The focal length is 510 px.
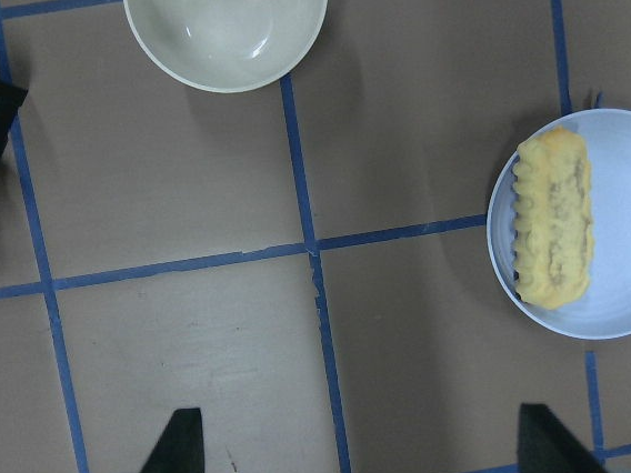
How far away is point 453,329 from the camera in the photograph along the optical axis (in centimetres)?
47.5

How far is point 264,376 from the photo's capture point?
476 mm

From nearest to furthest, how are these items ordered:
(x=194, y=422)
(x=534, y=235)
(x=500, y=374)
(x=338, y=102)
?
(x=194, y=422) → (x=534, y=235) → (x=338, y=102) → (x=500, y=374)

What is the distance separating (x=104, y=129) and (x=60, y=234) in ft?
0.336

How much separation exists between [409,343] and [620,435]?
0.224m

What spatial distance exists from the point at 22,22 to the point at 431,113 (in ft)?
1.190

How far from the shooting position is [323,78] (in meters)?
0.448

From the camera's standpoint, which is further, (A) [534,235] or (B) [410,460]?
(B) [410,460]

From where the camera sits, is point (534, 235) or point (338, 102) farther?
point (338, 102)

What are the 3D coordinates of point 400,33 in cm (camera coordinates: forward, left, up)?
(44.4, -7.4, 17.7)

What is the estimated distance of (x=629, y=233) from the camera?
18.36 inches

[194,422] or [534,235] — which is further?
[534,235]

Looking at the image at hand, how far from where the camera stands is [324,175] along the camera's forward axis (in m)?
0.457

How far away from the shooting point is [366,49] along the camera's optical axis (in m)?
0.445

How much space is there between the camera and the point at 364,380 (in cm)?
47.8

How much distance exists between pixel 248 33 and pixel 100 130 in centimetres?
15.4

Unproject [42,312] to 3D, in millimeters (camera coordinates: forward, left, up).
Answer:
(467, 247, -69)

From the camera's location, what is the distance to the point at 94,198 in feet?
1.497

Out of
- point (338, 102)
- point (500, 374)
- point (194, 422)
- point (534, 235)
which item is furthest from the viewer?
point (500, 374)

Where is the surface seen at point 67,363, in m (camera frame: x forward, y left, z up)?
(0.472, 0.227, -0.116)

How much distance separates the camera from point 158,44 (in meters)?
0.412

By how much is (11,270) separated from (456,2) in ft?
1.505

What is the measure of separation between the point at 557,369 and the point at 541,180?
193 mm
